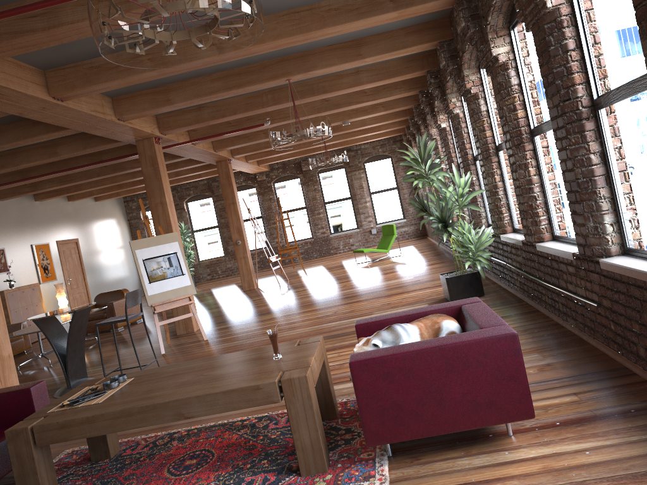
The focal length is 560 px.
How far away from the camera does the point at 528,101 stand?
202 inches

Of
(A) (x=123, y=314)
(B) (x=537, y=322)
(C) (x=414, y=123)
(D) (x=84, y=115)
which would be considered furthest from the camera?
(C) (x=414, y=123)

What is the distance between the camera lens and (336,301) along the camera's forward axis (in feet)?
28.6

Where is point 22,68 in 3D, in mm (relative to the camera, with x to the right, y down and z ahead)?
(-2865, -1410, 5327)

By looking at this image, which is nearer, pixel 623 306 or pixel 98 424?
pixel 98 424

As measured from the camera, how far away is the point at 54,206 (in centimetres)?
1423

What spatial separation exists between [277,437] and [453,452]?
121 centimetres

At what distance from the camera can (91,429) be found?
3.08 m

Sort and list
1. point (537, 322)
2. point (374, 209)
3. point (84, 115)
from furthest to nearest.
point (374, 209)
point (84, 115)
point (537, 322)

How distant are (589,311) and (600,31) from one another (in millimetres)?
1989

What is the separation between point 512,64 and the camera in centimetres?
516

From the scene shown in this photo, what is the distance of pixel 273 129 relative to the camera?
6844 mm

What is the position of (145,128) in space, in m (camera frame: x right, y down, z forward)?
(-2.57, -1.27, 8.07)

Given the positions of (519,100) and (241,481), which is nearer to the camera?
(241,481)

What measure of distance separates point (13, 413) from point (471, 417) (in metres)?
3.21

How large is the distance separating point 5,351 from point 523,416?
12.8 ft

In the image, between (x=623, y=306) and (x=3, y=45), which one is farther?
(x=3, y=45)

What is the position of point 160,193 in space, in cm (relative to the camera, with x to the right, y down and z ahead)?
(-252, -36, 864)

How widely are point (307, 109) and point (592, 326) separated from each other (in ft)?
22.1

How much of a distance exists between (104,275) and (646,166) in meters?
15.3

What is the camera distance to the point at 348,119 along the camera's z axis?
1127 centimetres

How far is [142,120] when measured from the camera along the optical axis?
8.04m

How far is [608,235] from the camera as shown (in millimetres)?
3721
